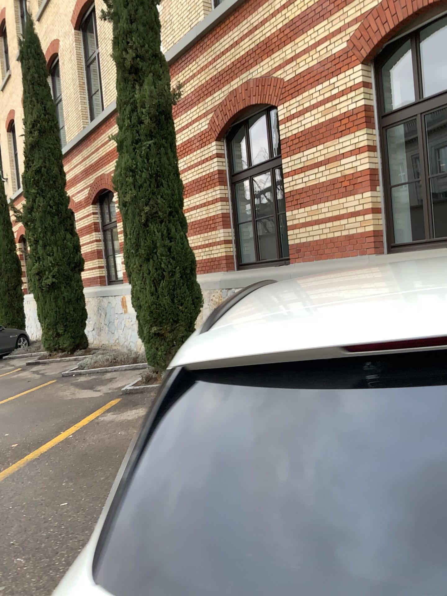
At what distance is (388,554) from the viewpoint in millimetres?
622

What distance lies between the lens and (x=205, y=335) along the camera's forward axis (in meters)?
1.04

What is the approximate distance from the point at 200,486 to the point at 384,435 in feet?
0.96

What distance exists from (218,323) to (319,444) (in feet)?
1.51

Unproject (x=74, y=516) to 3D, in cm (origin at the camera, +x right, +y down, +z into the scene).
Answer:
(-102, 155, 342)

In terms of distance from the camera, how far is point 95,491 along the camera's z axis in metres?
3.79

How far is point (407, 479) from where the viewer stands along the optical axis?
0.67 m

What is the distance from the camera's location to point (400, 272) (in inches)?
49.9

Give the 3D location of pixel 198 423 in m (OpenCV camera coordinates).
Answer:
(-0.04, 0.23, 0.88)

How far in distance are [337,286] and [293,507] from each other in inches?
24.7

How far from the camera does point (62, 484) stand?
404cm

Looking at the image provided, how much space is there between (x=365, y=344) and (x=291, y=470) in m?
0.22

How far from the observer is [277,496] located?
0.72 metres

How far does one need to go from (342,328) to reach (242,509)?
0.33 meters

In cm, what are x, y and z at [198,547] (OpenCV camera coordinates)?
(-4, 37, 72)

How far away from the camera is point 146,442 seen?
0.92 meters

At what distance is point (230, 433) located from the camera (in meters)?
0.83

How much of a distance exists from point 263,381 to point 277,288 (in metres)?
0.58
